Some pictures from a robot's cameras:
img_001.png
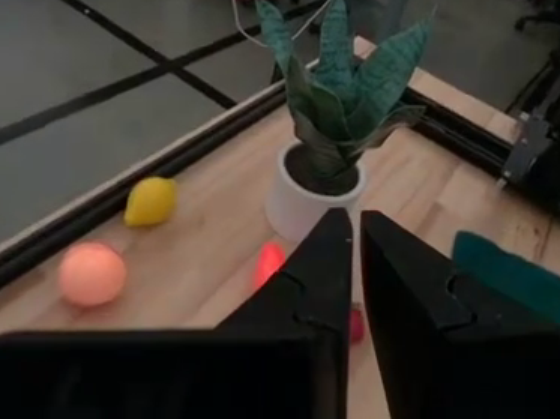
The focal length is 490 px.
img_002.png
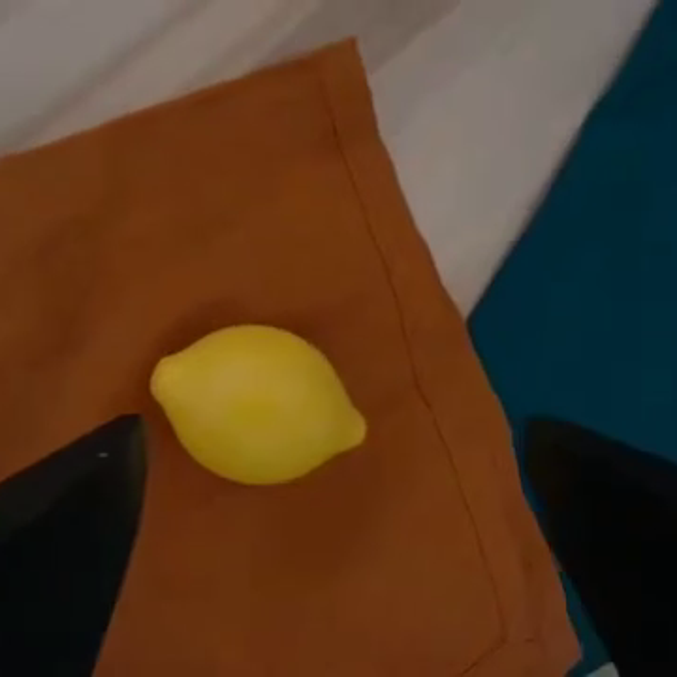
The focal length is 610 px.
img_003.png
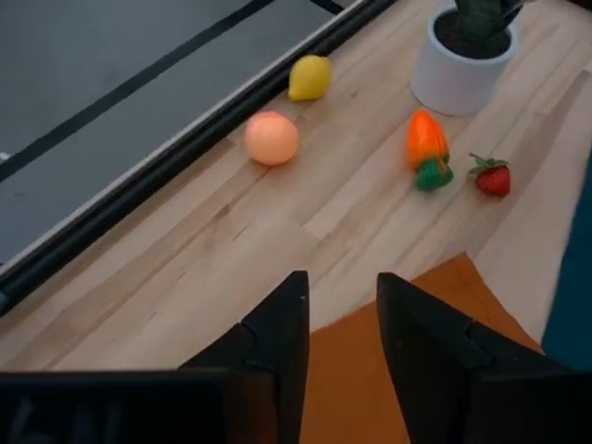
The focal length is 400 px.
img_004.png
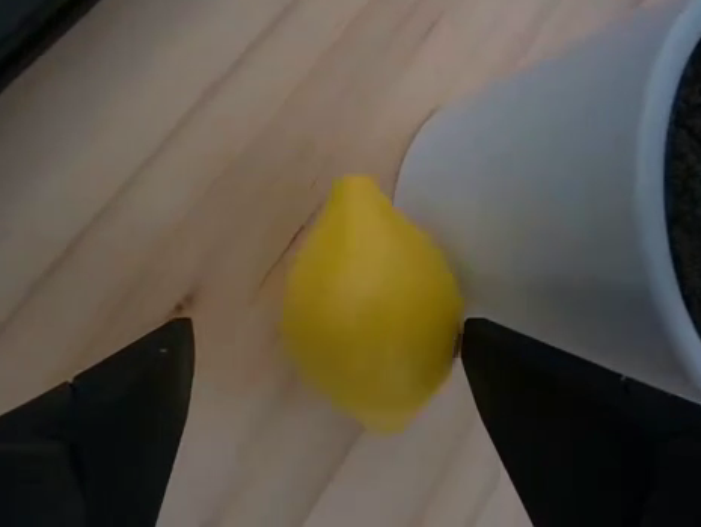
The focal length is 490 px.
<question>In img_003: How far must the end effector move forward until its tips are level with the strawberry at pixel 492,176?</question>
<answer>0.286 metres in the pointing direction.</answer>
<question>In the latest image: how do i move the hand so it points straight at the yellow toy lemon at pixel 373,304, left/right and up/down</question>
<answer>I'd say 0.009 metres right and 0.010 metres up.</answer>
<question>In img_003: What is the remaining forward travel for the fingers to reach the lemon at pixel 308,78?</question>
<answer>0.364 metres forward.</answer>
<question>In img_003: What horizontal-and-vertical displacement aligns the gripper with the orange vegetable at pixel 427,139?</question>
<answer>That's 0.106 metres right and 0.001 metres up.</answer>
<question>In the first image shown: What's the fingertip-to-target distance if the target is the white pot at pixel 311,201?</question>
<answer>Around 0.368 metres to the white pot at pixel 311,201.</answer>
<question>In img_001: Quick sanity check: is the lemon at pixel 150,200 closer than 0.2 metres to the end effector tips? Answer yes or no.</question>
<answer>No.</answer>
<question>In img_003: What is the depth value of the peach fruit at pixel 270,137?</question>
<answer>The depth is 0.383 metres.</answer>
